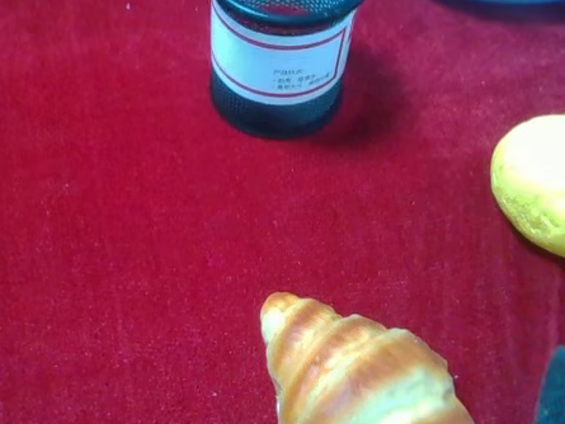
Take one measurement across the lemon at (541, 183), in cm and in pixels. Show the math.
Real span ≈ 6.9 cm
Edge pixels: (541, 116), (541, 246)
Span in pixels = 246 - 116 = 130 px
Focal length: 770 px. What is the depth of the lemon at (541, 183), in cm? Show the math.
Depth = focal length * real span / span in pixels = 770 * 6.9 / 130 = 40.9 cm
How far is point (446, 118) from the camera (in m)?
0.467
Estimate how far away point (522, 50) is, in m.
0.495
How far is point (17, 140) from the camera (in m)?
0.466
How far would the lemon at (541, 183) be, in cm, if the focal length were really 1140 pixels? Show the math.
Depth = focal length * real span / span in pixels = 1140 * 6.9 / 130 = 60.5 cm
